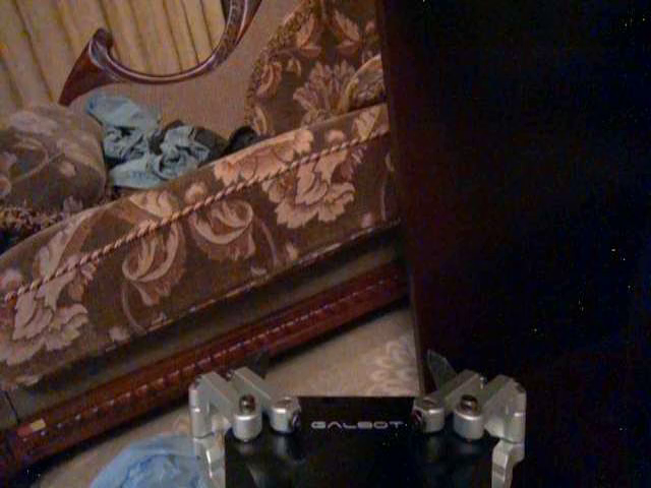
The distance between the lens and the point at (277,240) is 74 cm.
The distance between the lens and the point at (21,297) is 66 cm.
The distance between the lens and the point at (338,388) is 86 cm.
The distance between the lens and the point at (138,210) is 71 cm.
